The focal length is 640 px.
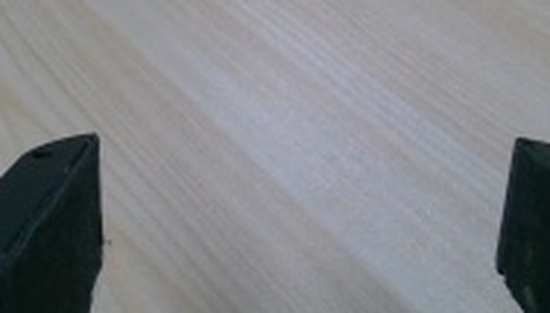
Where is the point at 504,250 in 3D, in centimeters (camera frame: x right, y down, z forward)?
(3.6, 1.5, 10.3)

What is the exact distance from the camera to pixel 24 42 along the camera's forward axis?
190 mm

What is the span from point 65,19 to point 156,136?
0.06 m

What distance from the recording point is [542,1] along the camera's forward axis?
0.17 m

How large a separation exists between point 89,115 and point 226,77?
39 mm

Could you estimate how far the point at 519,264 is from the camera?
9.7 cm

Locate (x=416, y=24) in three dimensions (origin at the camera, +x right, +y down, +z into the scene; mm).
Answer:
(39, -36, 175)

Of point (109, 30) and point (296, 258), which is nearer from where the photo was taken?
point (296, 258)

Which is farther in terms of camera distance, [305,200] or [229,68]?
[229,68]

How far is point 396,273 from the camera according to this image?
138mm

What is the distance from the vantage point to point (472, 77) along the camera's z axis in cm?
16.3

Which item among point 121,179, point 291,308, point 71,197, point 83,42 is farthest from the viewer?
point 83,42

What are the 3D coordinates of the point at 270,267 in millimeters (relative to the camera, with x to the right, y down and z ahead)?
(-1, 24, 141)

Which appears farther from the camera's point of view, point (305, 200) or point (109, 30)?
point (109, 30)

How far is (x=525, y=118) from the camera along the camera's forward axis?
15.5cm

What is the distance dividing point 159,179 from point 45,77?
53mm

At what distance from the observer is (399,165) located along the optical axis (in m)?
0.15

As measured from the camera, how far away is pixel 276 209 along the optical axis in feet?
0.49

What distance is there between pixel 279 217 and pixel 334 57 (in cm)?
5.0

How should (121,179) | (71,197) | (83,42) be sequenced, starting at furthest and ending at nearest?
(83,42)
(121,179)
(71,197)

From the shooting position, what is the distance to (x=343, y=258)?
0.14 m

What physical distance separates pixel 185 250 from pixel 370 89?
0.204 feet

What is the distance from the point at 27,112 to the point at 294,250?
0.283 ft
